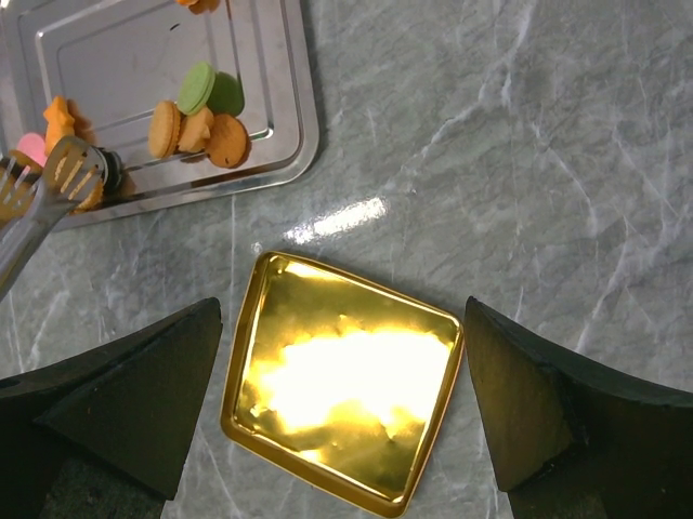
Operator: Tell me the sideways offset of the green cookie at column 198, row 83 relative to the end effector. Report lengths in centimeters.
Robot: About 11.9 centimeters left.
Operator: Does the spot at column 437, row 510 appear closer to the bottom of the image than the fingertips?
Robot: Yes.
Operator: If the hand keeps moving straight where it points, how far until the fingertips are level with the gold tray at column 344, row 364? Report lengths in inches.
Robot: 2.8 inches or so.
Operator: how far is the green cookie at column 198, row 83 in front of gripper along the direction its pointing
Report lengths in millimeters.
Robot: About 235 millimeters, forward only.
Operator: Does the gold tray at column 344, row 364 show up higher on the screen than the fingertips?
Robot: No.
